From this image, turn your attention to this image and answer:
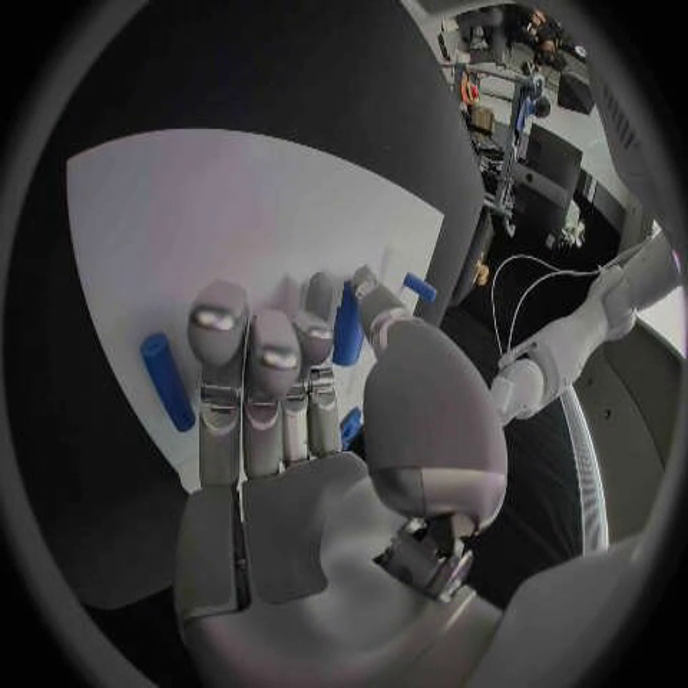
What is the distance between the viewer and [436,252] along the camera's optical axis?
0.304 m

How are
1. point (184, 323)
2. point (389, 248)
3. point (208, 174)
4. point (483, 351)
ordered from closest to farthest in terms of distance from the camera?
point (208, 174) < point (184, 323) < point (389, 248) < point (483, 351)

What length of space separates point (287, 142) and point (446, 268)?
0.441m

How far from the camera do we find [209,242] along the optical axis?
0.251ft

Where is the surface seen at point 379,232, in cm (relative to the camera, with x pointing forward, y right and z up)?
(16.3, 3.8, 8.0)

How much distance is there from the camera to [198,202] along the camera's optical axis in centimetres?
6.4

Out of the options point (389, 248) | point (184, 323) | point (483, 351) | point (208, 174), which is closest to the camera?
point (208, 174)

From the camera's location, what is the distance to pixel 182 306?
79mm

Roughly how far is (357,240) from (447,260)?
342 mm

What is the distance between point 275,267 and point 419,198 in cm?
17.7

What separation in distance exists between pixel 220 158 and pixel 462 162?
1.184 ft

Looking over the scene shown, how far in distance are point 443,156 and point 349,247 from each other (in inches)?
7.58

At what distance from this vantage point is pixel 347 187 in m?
0.117

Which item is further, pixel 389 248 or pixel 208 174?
pixel 389 248

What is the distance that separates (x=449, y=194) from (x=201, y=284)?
34.1 cm

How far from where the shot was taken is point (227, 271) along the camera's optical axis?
9.0 centimetres

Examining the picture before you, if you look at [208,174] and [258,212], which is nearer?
[208,174]

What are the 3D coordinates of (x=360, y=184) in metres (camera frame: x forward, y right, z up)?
(0.122, 0.016, 0.093)

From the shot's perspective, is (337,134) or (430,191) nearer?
(337,134)

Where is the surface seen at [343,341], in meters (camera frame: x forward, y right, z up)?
(0.152, 0.004, 0.000)

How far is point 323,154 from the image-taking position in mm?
94

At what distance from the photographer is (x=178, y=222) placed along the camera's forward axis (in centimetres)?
6.2

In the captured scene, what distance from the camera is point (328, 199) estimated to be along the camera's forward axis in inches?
4.43
